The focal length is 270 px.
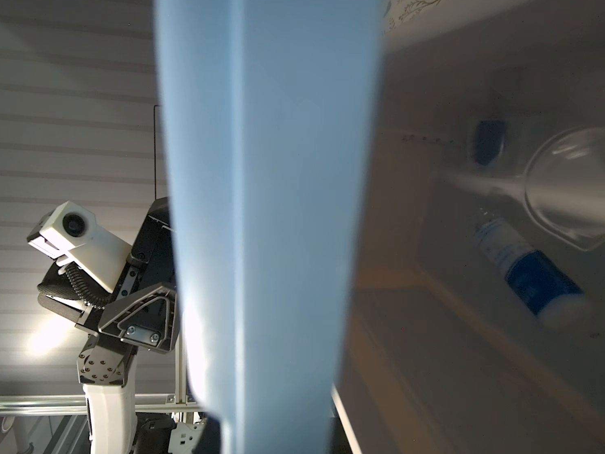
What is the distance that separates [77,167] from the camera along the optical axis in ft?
1.797

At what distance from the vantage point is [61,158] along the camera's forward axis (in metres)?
0.534

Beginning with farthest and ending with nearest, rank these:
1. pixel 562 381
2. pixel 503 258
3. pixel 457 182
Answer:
pixel 457 182, pixel 503 258, pixel 562 381

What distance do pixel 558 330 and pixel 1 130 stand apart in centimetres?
91.6

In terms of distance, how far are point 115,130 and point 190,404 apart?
28.81 inches

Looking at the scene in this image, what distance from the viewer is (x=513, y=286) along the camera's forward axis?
0.274 metres

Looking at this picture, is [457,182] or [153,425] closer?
[457,182]

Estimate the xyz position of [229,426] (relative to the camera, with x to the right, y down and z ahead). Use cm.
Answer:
(-1.8, 4.4, 6.3)

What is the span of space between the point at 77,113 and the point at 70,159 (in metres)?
0.097

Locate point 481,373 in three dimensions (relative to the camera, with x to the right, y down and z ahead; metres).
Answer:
(0.145, 0.114, 0.261)

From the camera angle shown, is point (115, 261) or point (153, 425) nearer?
point (115, 261)

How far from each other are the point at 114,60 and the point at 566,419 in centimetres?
79.1

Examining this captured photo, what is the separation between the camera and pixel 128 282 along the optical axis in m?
0.247

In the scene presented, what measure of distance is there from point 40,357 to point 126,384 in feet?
1.944

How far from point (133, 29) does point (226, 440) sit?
70.1 centimetres

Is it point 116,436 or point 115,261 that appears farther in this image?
point 116,436

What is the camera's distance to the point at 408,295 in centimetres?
36.2

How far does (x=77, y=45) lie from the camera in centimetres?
48.5

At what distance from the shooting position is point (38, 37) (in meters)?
0.462

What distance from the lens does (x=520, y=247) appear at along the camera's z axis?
27.5 centimetres

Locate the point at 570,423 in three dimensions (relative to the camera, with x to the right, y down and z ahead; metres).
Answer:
(0.188, 0.131, 0.236)

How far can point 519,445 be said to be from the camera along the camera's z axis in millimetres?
208

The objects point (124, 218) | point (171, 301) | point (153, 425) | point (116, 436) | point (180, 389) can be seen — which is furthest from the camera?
point (180, 389)
